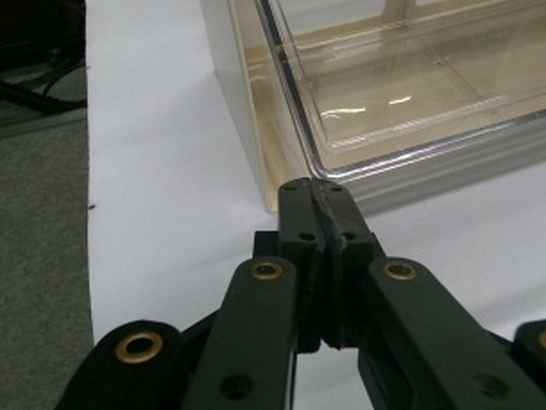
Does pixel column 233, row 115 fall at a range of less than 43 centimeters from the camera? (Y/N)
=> Y.
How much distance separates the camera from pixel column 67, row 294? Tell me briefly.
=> Relative to the camera, pixel column 67, row 294 sits at a depth of 0.812 meters.
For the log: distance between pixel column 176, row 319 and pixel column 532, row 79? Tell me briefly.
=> The 3D distance between pixel column 176, row 319 and pixel column 532, row 79 comes to 0.238 meters.
